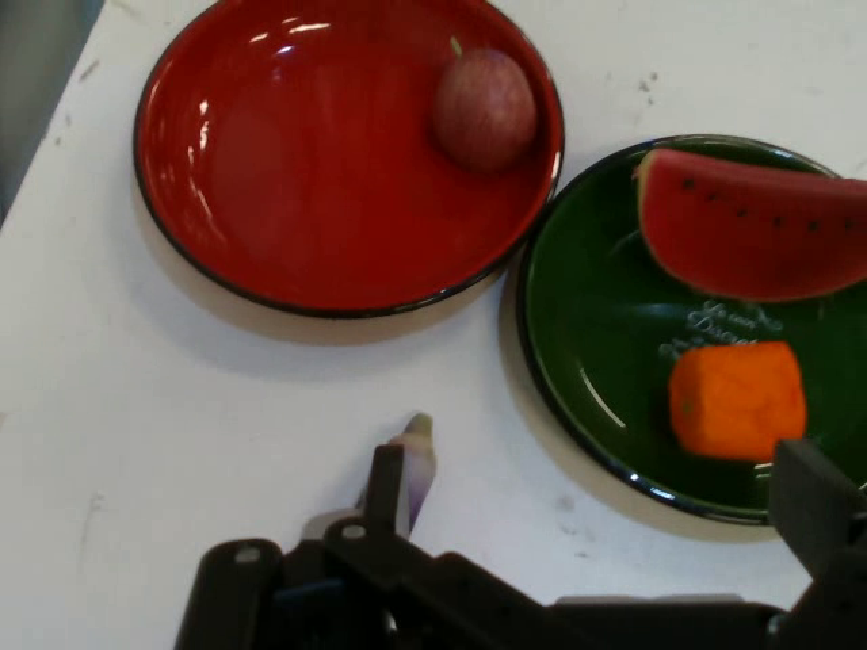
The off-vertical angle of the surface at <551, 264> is 41 deg.
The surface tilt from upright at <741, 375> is 81 deg.
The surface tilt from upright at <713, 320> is 89 deg.
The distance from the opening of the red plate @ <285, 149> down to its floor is 35 millimetres.
